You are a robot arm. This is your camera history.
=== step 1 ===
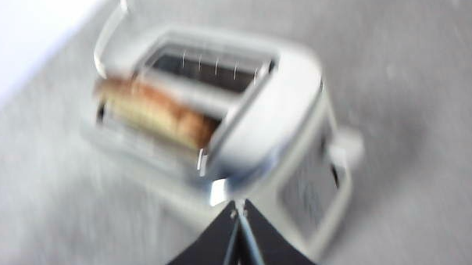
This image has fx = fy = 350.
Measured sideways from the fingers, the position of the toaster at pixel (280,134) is 1 inch to the right.
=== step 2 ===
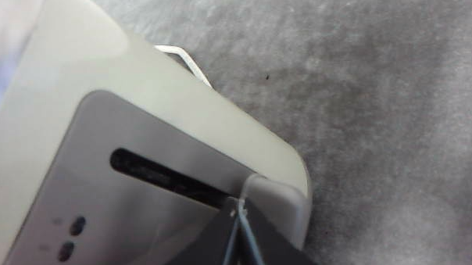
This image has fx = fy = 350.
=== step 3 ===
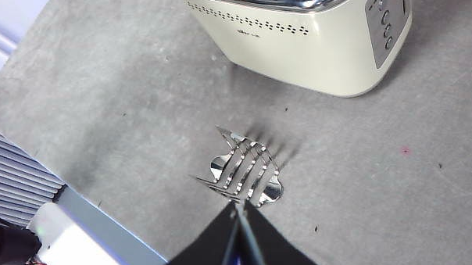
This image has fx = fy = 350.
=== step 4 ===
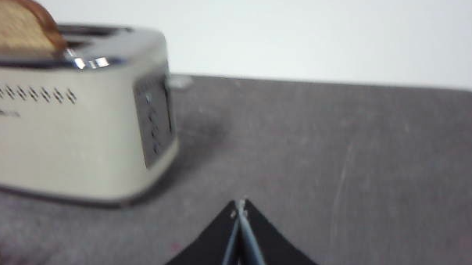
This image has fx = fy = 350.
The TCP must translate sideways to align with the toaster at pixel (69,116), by 6 inches to the left.
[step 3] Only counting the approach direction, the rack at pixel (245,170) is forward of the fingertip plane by 13 inches.
